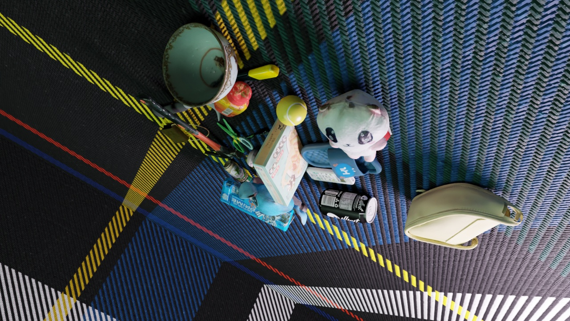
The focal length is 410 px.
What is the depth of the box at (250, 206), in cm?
135.5
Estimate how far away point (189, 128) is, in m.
1.141
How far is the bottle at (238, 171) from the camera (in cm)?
133.9
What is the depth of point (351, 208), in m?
1.096
